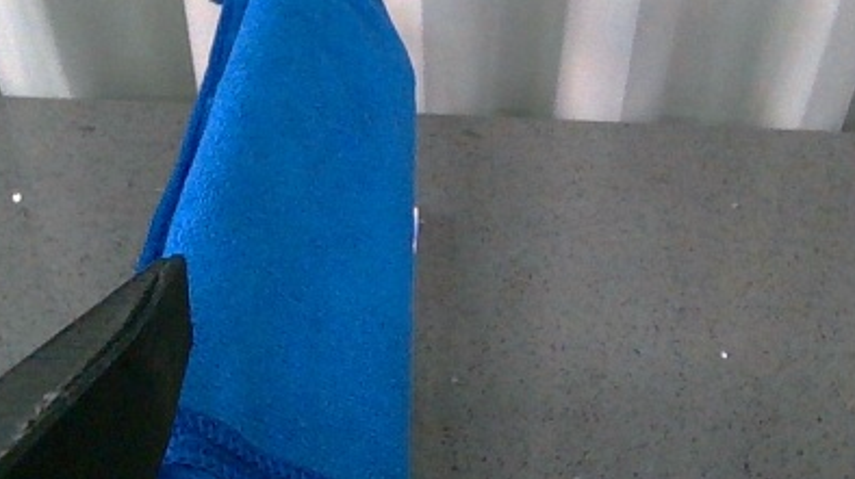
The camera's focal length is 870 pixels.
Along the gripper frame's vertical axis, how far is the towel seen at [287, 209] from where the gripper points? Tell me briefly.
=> Move 12.2 centimeters down.
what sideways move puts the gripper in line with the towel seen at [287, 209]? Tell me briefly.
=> Something like 7.1 centimeters to the left.
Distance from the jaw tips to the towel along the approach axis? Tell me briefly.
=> Approximately 18.3 centimeters.
